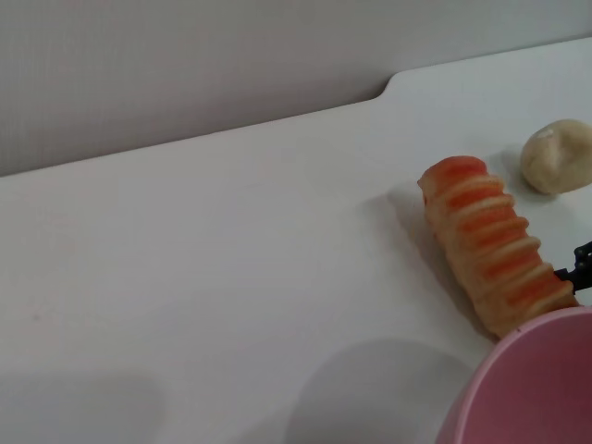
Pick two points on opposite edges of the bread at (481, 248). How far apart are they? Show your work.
Actual size ≈ 5.2 cm
Opposite edges: (450, 266), (527, 222)
Apparent size = √((527 − 450)² + (266 − 222)²) = 89 px
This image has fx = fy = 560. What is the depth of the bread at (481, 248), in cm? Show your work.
Depth = focal length × actual size / apparent size = 560 × 5.2 / 89 = 32.7 cm
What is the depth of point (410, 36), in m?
0.470
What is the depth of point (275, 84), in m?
0.414
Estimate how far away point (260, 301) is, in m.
0.303
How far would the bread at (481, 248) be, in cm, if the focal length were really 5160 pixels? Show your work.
Depth = focal length × actual size / apparent size = 5160 × 5.2 / 89 = 301.5 cm
